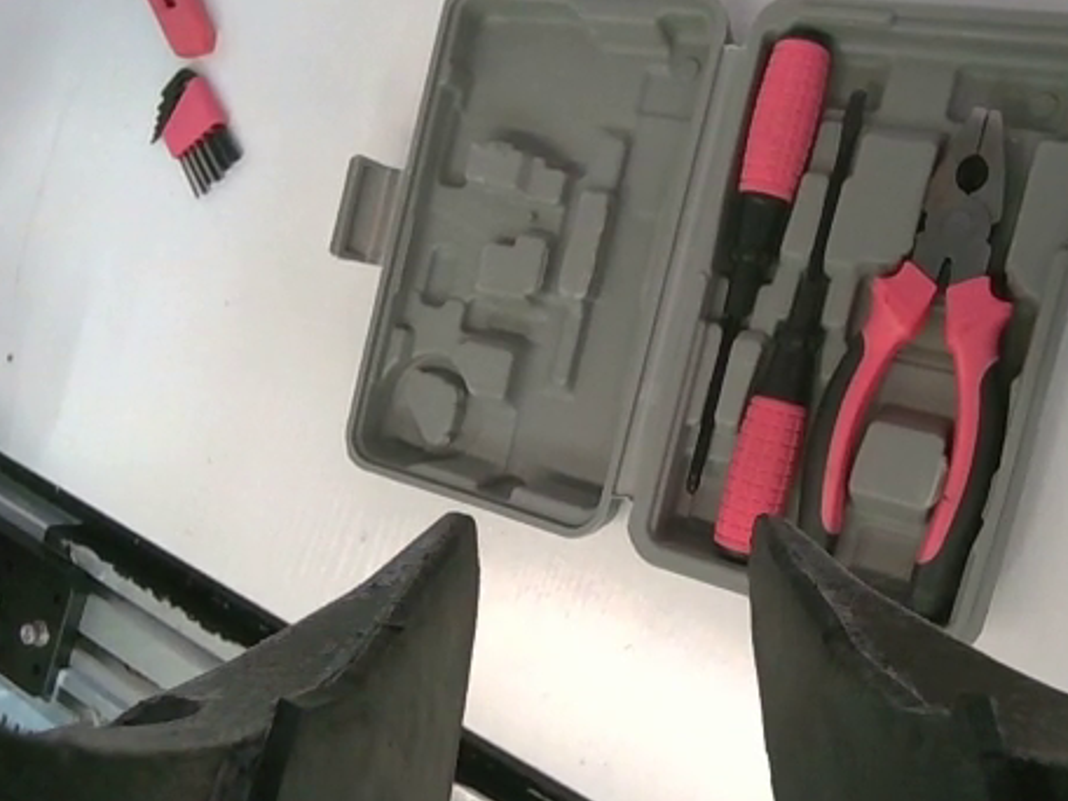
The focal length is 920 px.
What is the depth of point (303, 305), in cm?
41.7
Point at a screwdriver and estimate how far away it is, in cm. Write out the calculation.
Location: (790, 99)
Endpoints: (718, 252), (775, 268)
Apparent size = sqrt((775 - 718)**2 + (268 - 252)**2) = 59 px
Real size ~ 2.0 cm
Depth = focal length * real size / apparent size = 920 * 2.0 / 59 = 31.2 cm
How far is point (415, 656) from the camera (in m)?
0.10
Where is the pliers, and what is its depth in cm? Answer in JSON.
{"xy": [947, 263], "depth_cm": 29.1}
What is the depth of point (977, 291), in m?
0.28
